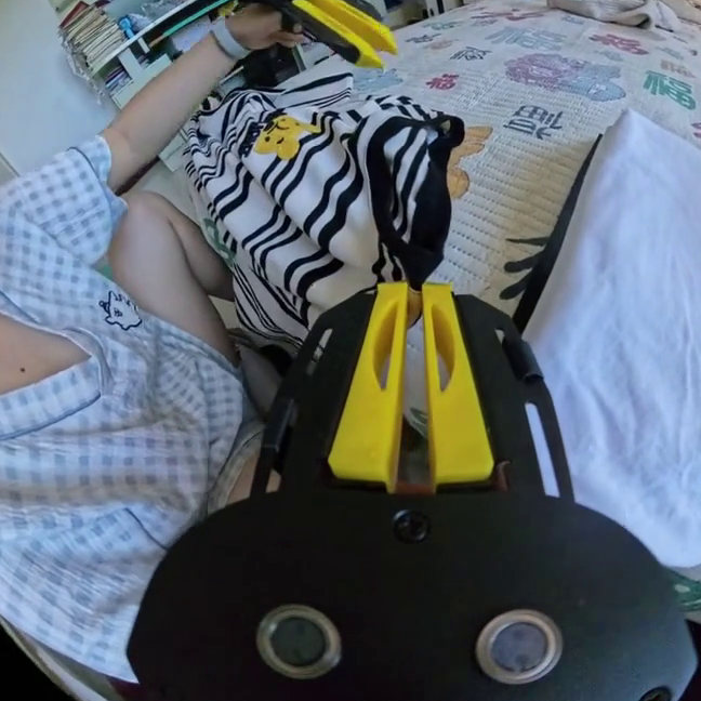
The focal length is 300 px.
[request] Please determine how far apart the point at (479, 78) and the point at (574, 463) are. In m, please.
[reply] approx. 0.445 meters
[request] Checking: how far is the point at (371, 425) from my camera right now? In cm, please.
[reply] approx. 7.2 centimeters
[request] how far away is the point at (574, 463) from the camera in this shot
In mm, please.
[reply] approx. 111 millimeters
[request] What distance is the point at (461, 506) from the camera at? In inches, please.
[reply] approx. 2.0 inches
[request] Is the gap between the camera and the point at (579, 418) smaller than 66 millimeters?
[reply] no
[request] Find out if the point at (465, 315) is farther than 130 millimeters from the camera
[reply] no
